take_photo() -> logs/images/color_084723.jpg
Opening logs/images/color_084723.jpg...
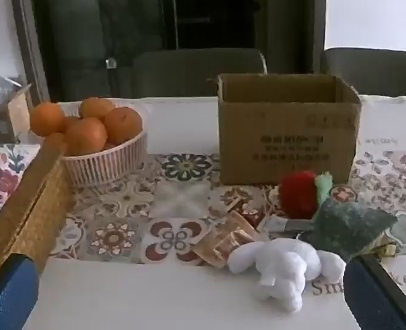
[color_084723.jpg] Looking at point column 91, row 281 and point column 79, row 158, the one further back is point column 79, row 158.
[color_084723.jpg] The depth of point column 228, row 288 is 45.6 centimetres.
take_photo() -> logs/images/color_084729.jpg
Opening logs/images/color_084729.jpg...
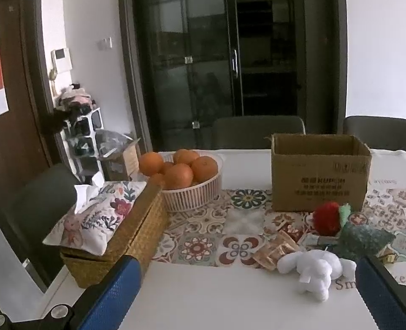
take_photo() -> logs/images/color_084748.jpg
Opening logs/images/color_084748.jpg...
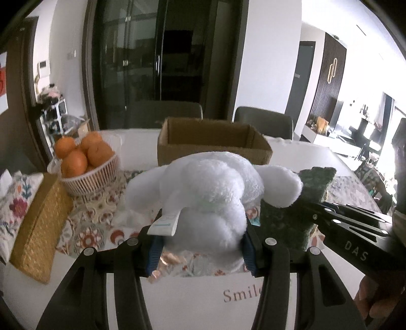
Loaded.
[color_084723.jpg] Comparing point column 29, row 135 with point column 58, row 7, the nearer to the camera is point column 29, row 135.
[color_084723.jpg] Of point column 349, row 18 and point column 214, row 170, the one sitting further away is point column 349, row 18.
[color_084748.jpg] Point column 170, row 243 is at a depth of 8.8 centimetres.
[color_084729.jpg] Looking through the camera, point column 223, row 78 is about 179.8 centimetres away.
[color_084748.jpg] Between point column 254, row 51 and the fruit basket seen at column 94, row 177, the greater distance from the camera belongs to point column 254, row 51.
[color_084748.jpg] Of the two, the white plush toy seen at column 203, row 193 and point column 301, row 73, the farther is point column 301, row 73.
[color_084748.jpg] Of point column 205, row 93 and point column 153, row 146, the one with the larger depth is point column 205, row 93.
